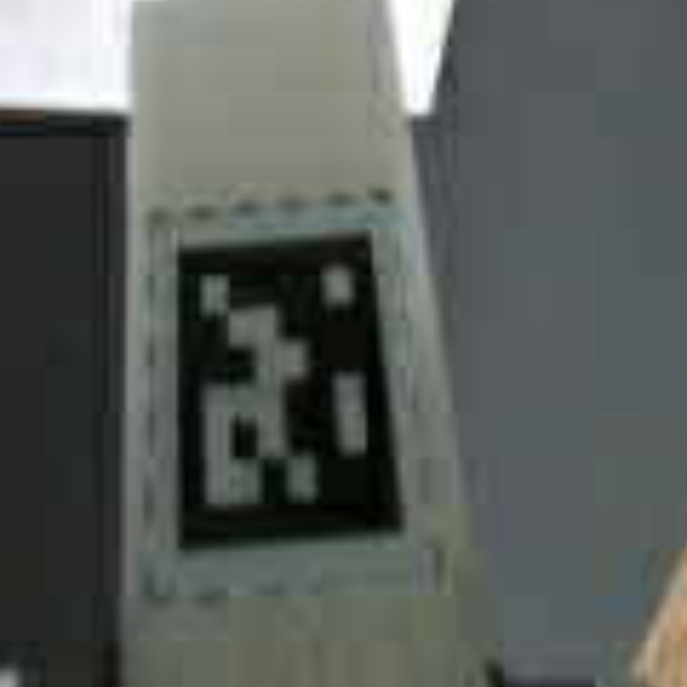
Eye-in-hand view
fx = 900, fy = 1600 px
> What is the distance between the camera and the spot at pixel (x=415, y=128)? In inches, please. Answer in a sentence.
The spot at pixel (x=415, y=128) appears at a camera distance of 9.7 inches.
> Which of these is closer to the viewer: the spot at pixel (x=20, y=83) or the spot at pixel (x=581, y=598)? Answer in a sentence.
Of the spot at pixel (x=20, y=83) and the spot at pixel (x=581, y=598), the one in front from the camera's view is the spot at pixel (x=20, y=83).
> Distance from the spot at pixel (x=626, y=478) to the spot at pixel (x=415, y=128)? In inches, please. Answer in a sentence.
The real-world distance between the spot at pixel (x=415, y=128) and the spot at pixel (x=626, y=478) is approximately 5.0 inches.
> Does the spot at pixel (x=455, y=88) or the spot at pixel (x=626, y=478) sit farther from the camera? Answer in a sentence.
Ranking the spot at pixel (x=455, y=88) and the spot at pixel (x=626, y=478) by depth, the farther comes out as the spot at pixel (x=626, y=478).
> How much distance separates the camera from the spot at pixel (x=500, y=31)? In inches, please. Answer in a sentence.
The spot at pixel (x=500, y=31) lies at roughly 9.4 inches from the camera.
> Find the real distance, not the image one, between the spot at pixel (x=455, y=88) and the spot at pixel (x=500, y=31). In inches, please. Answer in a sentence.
The distance from the spot at pixel (x=455, y=88) to the spot at pixel (x=500, y=31) is 0.6 inches.
